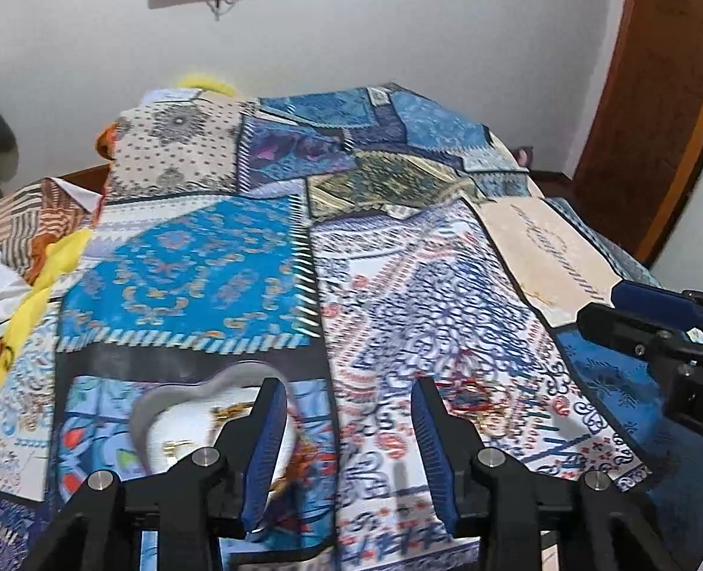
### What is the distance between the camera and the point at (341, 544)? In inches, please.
That's 5.2in.

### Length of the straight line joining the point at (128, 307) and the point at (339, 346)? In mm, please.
167mm

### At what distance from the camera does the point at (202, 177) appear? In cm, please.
About 50.2cm from the camera.

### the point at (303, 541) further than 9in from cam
No

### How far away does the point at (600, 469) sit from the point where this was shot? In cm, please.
The depth is 14.1cm.

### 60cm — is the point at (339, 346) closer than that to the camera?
Yes

